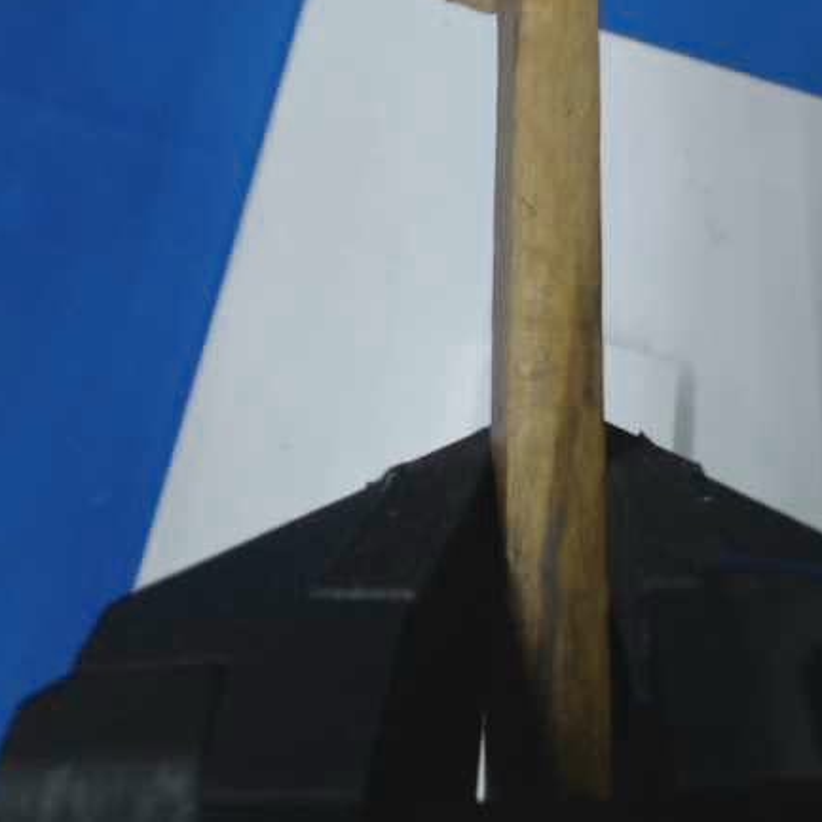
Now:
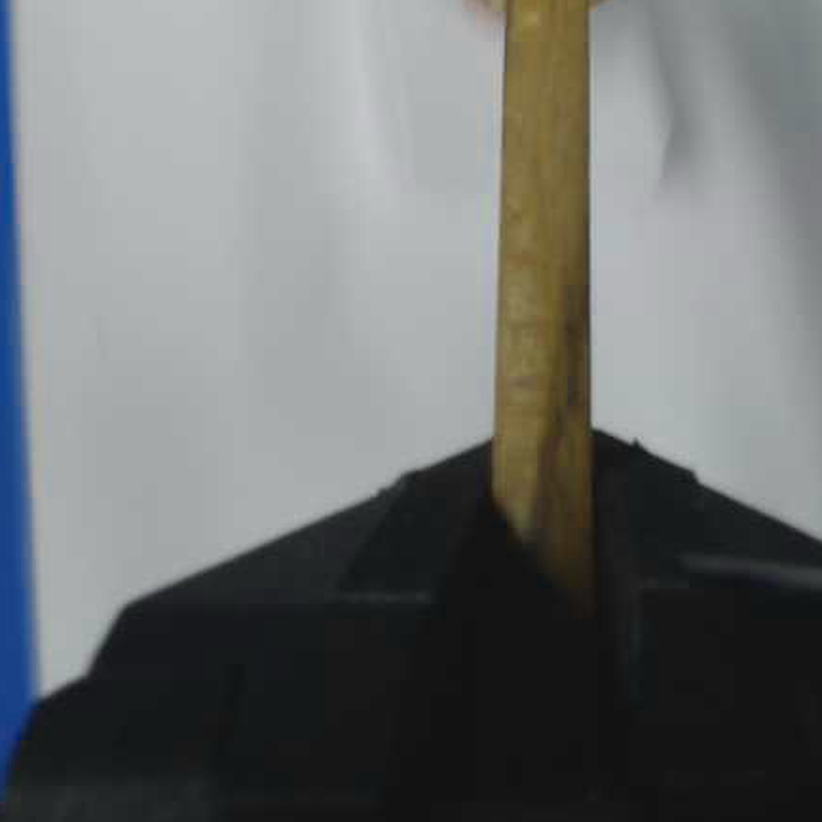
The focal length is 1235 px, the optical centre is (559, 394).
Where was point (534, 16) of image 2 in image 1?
moved
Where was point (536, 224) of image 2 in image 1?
moved
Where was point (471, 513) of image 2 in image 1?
on the gripper
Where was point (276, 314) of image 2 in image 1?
out of view
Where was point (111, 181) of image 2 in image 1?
out of view
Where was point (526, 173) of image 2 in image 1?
moved
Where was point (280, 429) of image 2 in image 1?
out of view
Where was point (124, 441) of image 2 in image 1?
out of view
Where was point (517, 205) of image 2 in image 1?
moved
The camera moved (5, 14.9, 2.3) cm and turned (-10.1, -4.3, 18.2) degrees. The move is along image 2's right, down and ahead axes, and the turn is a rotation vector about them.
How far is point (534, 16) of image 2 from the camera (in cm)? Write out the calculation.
Match in image 1: it moved, so can't triangulate
Depth ≈ 14.6 cm
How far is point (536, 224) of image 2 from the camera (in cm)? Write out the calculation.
Match in image 1: it moved, so can't triangulate
Depth ≈ 13.7 cm
